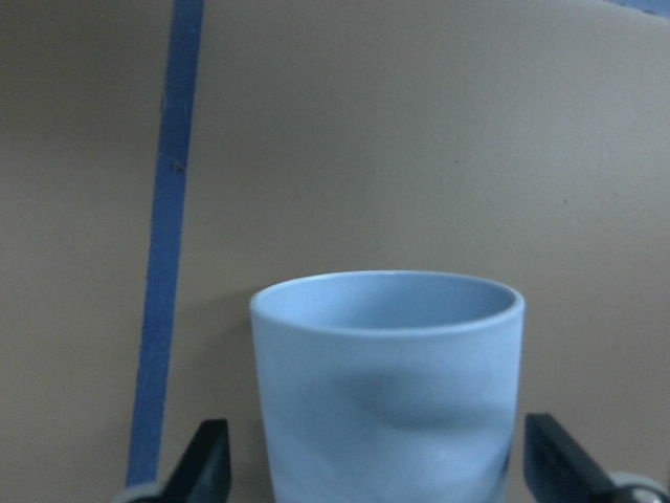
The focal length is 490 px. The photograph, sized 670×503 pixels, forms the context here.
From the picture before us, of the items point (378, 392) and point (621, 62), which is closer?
point (378, 392)

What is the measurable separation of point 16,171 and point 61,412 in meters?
0.081

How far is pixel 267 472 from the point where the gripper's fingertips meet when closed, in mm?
49

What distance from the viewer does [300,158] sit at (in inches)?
7.05

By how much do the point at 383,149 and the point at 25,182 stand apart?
12.4 centimetres

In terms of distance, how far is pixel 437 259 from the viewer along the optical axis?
0.638 feet

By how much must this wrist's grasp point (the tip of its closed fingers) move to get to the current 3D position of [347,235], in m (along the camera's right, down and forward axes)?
(-0.008, -0.065, 0.024)

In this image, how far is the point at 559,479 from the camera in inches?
4.82

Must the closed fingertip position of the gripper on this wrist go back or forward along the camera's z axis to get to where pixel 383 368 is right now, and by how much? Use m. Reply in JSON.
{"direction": "back", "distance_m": 0.031}

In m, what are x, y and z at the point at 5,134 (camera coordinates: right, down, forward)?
(-0.106, -0.038, 0.155)

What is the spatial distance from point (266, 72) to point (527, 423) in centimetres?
14.4

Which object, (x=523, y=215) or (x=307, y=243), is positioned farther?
(x=523, y=215)

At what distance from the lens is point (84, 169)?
0.529ft

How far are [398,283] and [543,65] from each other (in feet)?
0.363

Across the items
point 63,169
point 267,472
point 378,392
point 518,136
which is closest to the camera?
point 378,392

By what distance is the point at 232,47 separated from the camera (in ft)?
0.562

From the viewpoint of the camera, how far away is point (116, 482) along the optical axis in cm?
16.8

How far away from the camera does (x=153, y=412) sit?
170mm

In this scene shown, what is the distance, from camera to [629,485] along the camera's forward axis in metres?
0.106

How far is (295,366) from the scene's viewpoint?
13.5 centimetres

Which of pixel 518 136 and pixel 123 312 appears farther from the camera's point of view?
pixel 518 136

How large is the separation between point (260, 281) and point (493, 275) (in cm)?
9.6

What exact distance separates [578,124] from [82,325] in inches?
8.26

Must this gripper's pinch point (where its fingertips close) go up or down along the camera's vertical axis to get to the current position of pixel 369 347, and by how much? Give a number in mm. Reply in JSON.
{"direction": "up", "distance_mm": 33}

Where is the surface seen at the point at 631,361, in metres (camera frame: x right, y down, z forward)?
(0.134, 0.049, 0.220)

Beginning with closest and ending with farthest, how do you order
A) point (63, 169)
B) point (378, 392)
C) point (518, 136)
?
point (378, 392) → point (63, 169) → point (518, 136)

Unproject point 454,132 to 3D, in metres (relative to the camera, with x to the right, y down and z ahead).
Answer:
(0.047, -0.048, 0.194)
